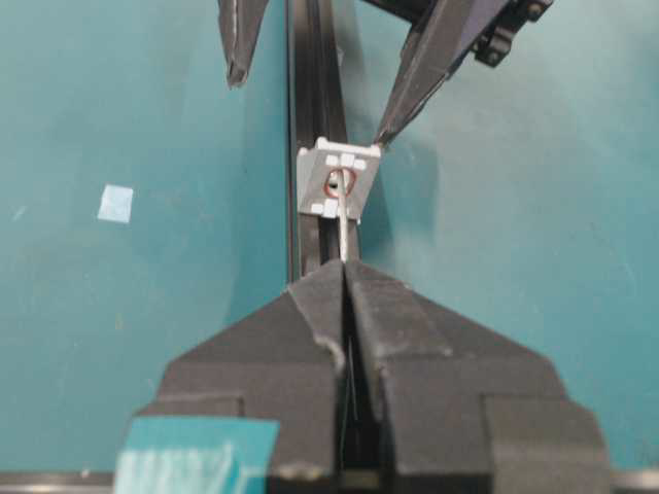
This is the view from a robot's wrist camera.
Input: Distance of the small pale square sticker at [115, 204] from the lens? Tell me briefly.
Output: About 24.4 centimetres from the camera.
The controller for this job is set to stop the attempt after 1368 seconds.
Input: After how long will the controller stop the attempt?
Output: 1368 seconds
Input: Estimate the distance that separates the silver-white block at [340, 183] and the small pale square sticker at [115, 204]. Tell me briefly.
Output: I get 9.3 centimetres.
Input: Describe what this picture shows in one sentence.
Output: Dark gripper jaws hold a thin white cord-like piece that reaches a light grey block with a red-ringed hole, while a second pair of dark jaws is poised at the top, over a teal surface with a black rail.
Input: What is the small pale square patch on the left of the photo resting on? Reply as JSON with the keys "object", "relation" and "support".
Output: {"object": "small pale square patch", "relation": "on", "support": "teal surface"}
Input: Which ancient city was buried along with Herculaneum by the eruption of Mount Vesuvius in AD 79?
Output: Pompeii
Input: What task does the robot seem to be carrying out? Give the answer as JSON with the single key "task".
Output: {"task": "threading a thin white cord-like piece through the red-ringed hole in a light grey block"}
